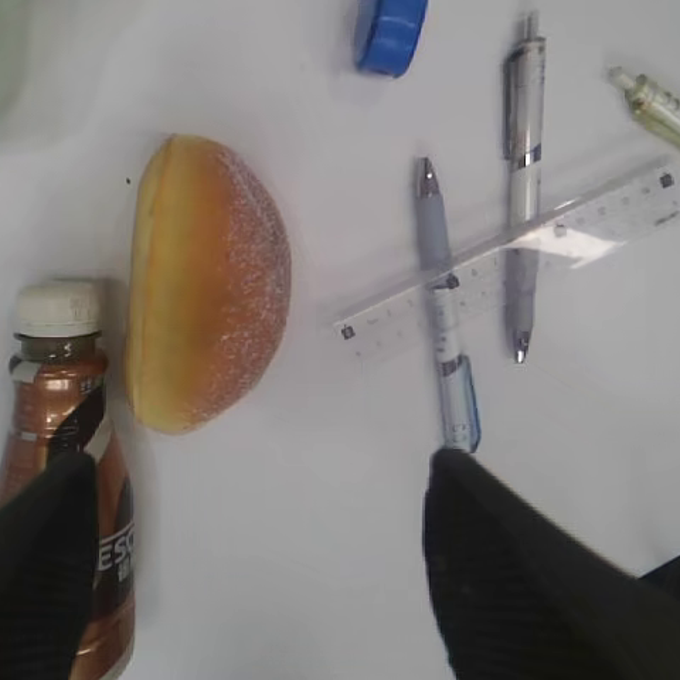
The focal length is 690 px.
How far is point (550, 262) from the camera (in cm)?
30.5
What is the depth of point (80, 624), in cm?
10.9
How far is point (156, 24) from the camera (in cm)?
28.3
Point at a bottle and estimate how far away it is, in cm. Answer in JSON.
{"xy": [67, 411], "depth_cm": 26.4}
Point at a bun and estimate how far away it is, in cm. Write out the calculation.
Pixel: (208, 284)
Opposite edges: (201, 423), (218, 143)
Apparent span = √((218 - 201)² + (423 - 143)²) = 281 px
Real span ≈ 10.5 cm
Depth = focal length × real span / apparent span = 690 × 10.5 / 281 = 25.8 cm
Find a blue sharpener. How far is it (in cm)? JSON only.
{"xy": [391, 31], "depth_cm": 26.1}
